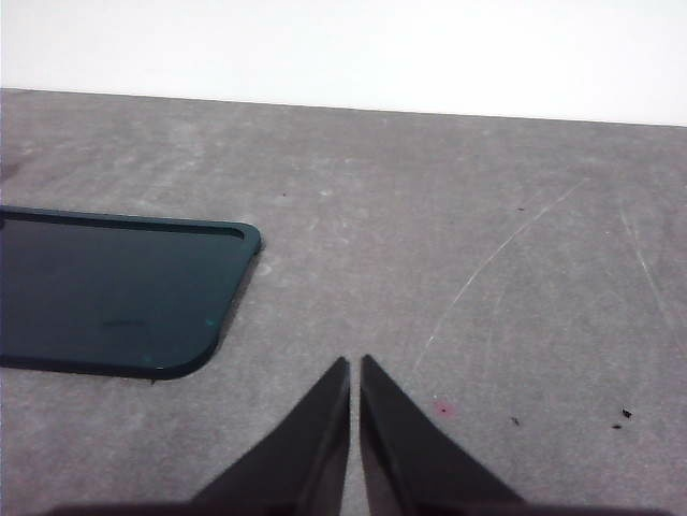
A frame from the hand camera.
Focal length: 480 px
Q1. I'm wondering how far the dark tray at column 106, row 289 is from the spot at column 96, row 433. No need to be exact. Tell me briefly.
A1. About 118 mm apart.

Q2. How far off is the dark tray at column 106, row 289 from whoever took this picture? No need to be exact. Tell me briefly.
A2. 328 mm from the camera.

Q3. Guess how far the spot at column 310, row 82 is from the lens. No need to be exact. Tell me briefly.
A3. Estimated at 682 mm.

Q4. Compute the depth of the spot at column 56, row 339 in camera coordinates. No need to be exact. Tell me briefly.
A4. Estimated at 287 mm.

